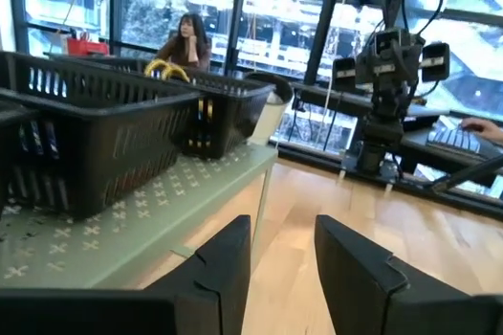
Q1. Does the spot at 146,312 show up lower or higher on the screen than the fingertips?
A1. lower

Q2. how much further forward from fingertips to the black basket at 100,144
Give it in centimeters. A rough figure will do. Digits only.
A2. 4

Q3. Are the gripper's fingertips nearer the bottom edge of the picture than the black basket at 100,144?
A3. yes

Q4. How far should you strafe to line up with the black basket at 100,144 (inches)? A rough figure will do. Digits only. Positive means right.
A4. -3

